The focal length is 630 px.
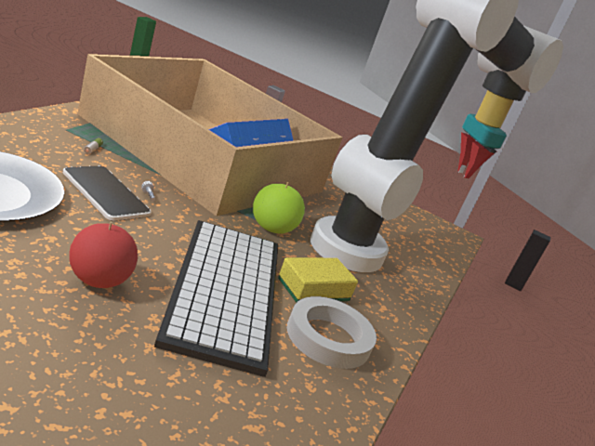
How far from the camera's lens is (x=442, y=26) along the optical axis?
892mm

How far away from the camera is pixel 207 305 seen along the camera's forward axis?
30.41 inches

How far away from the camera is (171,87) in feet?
4.406

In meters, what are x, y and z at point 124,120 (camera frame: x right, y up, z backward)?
(-0.312, 0.185, -1.118)

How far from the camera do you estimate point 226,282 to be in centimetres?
82.5

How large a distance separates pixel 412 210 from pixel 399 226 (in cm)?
11.1

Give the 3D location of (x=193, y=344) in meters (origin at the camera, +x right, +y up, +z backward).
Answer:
(-0.116, -0.136, -0.700)

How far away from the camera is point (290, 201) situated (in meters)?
0.986

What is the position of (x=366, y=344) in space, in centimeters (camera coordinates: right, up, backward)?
(8.7, -15.3, -79.2)

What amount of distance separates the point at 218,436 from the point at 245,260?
0.322 metres

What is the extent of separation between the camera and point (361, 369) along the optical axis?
0.783 metres

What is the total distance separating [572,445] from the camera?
2.336m

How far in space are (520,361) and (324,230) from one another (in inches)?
80.31

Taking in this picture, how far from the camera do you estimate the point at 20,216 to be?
2.632 feet

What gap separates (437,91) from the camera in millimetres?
914

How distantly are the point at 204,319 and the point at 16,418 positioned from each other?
0.244 m

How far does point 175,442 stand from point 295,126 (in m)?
0.784

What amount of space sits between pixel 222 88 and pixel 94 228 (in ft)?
2.274
